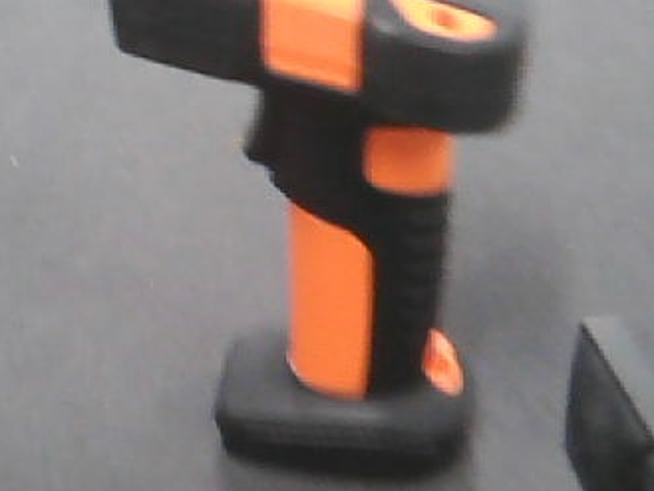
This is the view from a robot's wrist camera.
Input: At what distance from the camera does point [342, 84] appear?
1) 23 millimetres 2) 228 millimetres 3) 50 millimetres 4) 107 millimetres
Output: 2
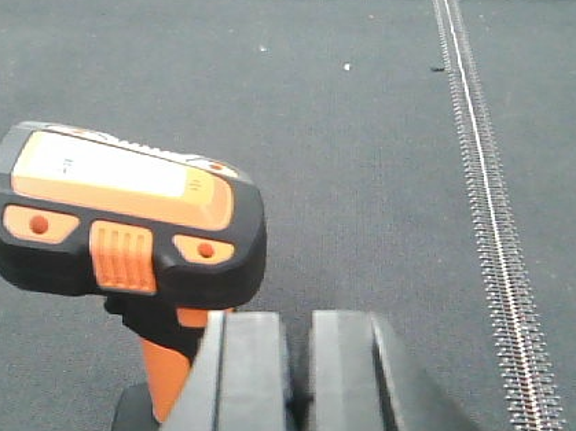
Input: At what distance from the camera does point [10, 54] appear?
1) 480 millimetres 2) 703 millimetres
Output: 2
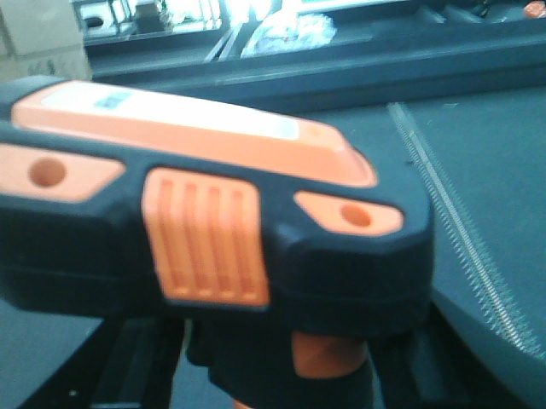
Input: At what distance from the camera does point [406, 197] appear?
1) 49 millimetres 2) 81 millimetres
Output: 2
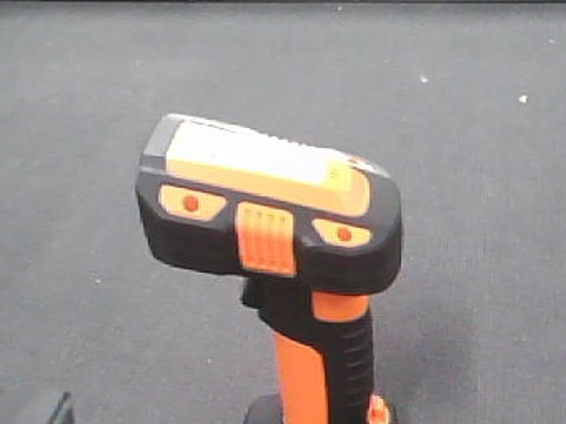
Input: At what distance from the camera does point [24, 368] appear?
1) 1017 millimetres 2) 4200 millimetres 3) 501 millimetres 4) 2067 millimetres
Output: 3
